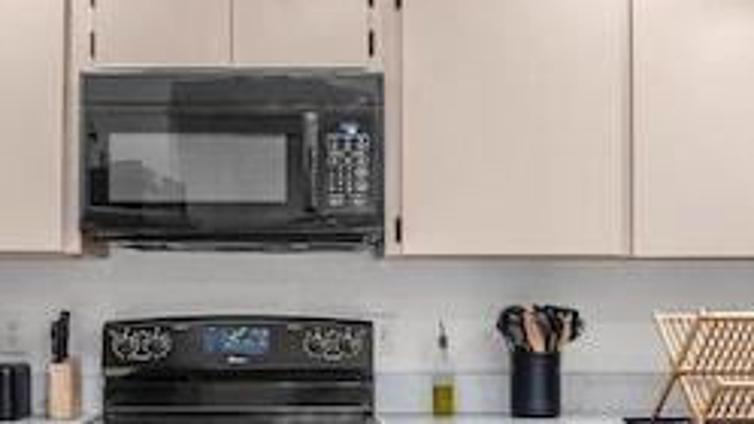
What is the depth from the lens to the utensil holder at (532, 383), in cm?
233.6
